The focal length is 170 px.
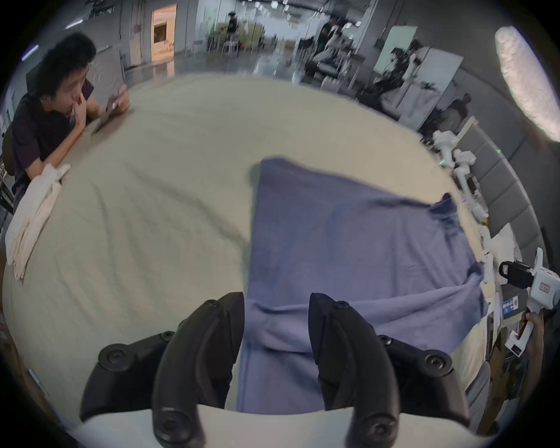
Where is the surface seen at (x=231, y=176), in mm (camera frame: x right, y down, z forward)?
(-71, -69, 240)

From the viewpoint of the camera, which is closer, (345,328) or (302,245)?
(345,328)

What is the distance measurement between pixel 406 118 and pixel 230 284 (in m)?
3.387

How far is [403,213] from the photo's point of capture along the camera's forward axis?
0.290m

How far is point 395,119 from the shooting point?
5.959ft

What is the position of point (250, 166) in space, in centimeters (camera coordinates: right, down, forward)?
(-4.6, -9.0, 25.8)

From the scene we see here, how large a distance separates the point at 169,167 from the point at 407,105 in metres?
3.538

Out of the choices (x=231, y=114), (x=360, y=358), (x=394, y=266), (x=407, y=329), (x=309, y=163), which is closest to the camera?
(x=360, y=358)

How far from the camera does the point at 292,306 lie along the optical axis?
169mm

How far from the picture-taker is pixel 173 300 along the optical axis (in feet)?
0.479

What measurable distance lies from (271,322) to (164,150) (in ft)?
1.046

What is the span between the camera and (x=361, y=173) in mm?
318

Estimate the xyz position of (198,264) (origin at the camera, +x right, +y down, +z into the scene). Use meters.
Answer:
(-0.090, 0.044, 0.171)

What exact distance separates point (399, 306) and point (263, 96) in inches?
23.52

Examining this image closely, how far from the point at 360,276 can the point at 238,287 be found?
155mm

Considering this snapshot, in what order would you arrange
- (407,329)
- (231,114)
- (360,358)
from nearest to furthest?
1. (360,358)
2. (407,329)
3. (231,114)

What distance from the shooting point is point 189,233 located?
18.5cm

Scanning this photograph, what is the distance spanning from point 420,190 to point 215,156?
0.510m

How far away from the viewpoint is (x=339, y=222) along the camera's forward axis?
0.241 m

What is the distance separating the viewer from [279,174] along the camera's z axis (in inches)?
10.30

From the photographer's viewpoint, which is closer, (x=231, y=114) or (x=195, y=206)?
(x=195, y=206)

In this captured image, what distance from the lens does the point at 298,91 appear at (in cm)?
52.7

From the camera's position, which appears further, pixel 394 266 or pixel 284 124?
pixel 284 124
